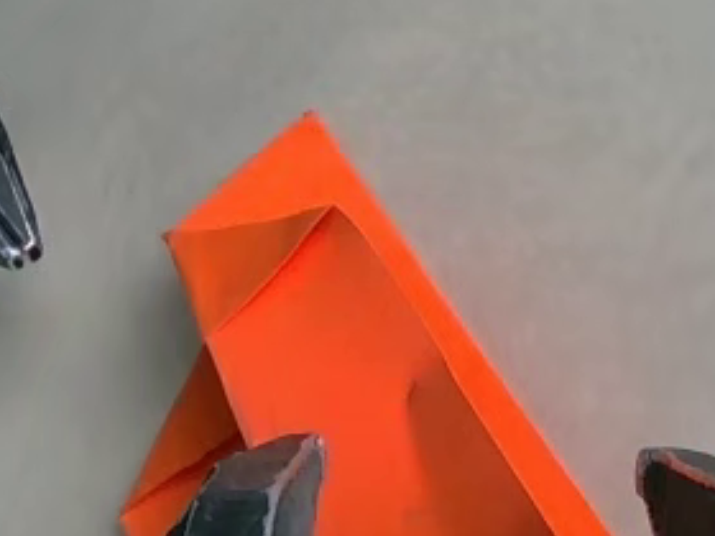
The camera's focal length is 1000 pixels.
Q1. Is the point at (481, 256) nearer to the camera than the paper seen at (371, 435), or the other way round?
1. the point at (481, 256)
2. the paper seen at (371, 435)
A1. 2.

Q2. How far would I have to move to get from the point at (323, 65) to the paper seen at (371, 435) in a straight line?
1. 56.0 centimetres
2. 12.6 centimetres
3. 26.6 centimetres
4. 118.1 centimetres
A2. 2.

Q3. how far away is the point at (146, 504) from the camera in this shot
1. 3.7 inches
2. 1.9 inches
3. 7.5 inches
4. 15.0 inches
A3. 3.

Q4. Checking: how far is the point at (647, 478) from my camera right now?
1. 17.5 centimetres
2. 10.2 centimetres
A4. 2.

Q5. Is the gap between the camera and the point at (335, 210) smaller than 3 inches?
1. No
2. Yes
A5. 1.

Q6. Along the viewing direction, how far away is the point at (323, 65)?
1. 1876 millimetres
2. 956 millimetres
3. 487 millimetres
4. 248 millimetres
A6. 4.

